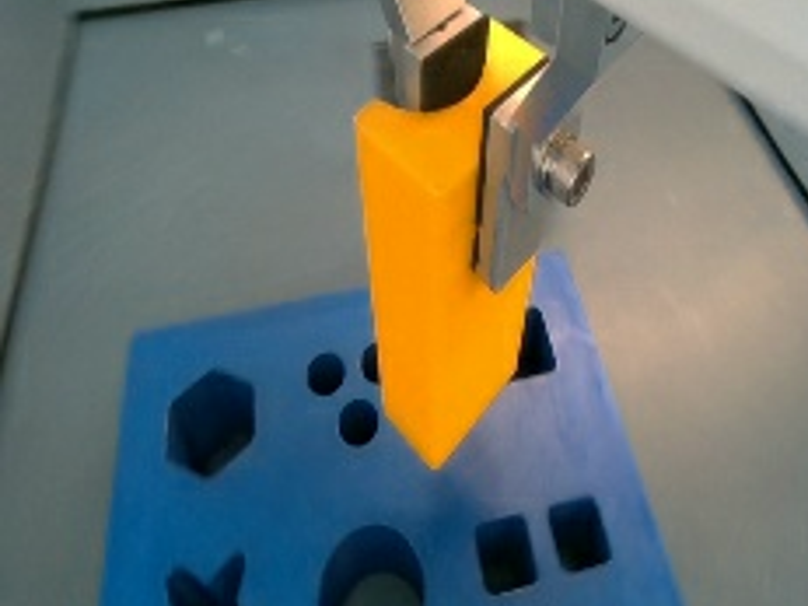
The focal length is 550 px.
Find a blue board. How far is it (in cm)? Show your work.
Location: (264, 481)
Endpoints: (113, 516), (648, 516)
Span in the image = 648 - 113 = 535 px
Physical span ≈ 22.8 cm
Distance from the camera = focal length × physical span / span in the image = 550 × 22.8 / 535 = 23.4 cm
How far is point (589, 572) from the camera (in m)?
0.22
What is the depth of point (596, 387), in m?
0.26
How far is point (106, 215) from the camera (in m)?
0.37
